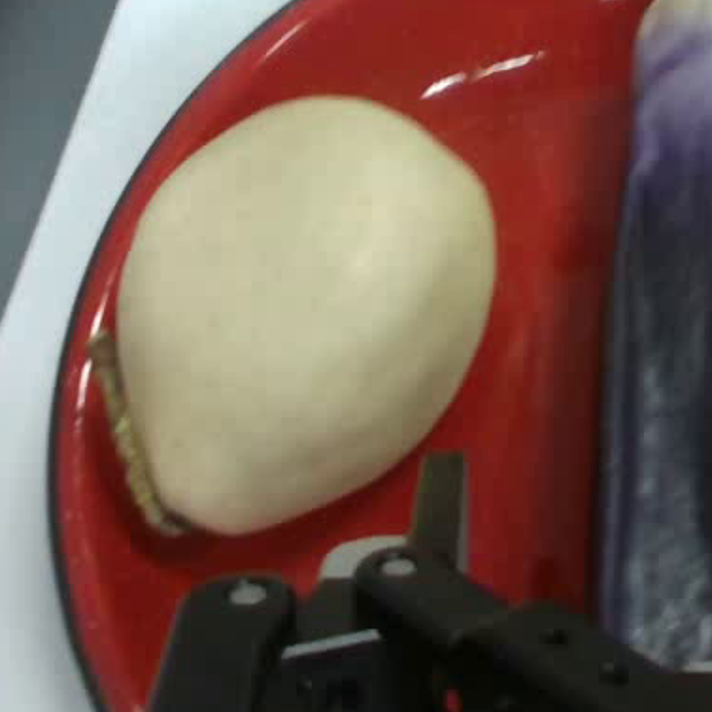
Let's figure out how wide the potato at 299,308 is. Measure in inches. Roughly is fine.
3 inches
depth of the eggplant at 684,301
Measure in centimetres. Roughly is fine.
23 centimetres
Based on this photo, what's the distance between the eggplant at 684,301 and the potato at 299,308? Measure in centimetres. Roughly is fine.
7 centimetres
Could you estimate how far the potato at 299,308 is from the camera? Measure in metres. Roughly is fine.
0.21 metres
